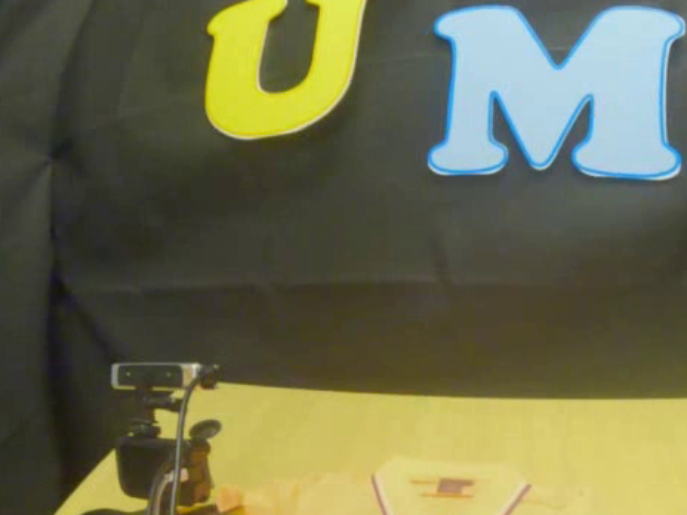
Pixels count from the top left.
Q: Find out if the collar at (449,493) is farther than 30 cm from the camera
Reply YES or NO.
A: YES
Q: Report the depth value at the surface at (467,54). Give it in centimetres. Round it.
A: approximately 62 cm
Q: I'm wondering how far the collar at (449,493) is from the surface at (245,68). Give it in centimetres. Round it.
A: approximately 78 cm
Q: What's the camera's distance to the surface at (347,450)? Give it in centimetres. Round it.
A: approximately 57 cm
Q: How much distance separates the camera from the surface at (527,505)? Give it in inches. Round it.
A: approximately 15 in
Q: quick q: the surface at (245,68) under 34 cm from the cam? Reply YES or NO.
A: NO
